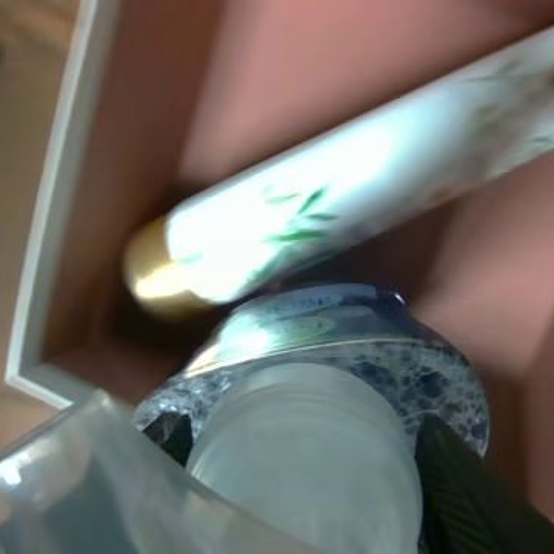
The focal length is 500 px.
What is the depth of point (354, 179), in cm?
17.6
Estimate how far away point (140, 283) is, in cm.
21.0
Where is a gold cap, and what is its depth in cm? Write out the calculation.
Pixel: (156, 276)
Endpoints: (134, 234), (183, 318)
Size in the image = √((183 - 134)² + (318 - 234)²) = 97 px
Real size ≈ 4.2 cm
Distance = focal length × real size / size in the image = 500 × 4.2 / 97 = 21.6 cm
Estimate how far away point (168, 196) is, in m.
0.246
